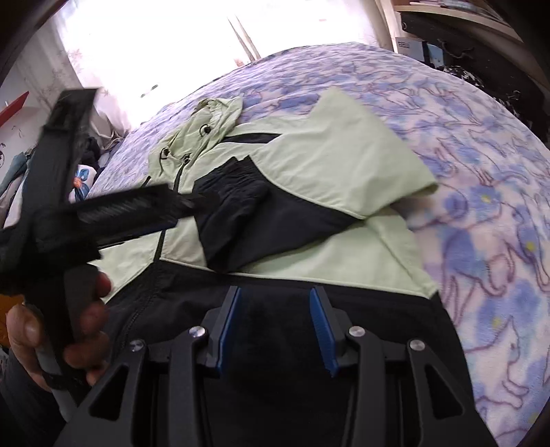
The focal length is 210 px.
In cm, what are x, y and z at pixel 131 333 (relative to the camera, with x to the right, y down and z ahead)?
(-14.5, 9.8, 15.9)

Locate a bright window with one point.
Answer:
(155, 41)

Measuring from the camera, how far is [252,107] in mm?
426

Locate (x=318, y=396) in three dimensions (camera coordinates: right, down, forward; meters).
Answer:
(0.026, 0.099, 0.101)

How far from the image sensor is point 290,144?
0.896 feet

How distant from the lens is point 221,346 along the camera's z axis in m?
0.072

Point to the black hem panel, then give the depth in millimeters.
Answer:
(275, 292), 146 millimeters

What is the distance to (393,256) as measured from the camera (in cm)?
13.6

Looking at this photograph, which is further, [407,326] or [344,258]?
[344,258]

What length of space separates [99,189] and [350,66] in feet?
3.285

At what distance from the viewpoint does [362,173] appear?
0.169 m

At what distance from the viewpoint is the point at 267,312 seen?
139 millimetres

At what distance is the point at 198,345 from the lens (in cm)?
7.1

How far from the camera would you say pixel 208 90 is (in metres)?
0.761

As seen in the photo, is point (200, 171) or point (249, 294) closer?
point (249, 294)

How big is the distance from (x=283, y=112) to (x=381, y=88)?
0.712 feet

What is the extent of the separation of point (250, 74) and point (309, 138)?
0.710 m

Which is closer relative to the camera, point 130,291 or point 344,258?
point 344,258

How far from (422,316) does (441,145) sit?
0.225 metres
